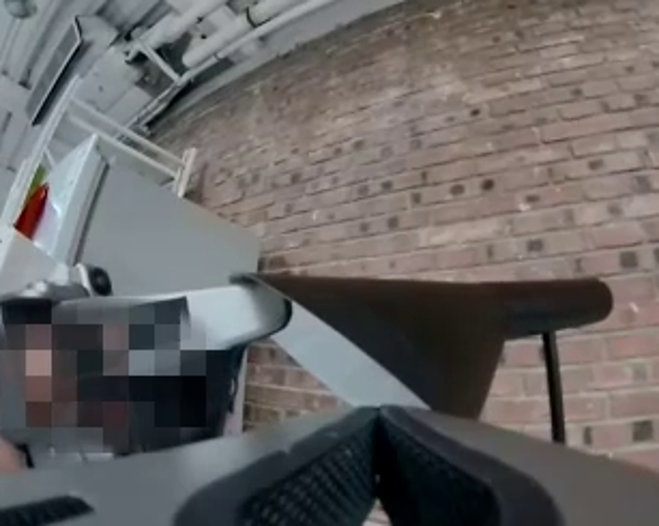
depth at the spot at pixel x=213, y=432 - 17.1 centimeters.
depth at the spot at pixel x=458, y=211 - 74.8 centimeters.
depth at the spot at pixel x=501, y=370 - 60.7 centimeters.
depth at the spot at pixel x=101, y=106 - 187.3 centimeters.
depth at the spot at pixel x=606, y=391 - 47.7 centimeters.
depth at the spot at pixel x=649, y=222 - 48.8 centimeters.
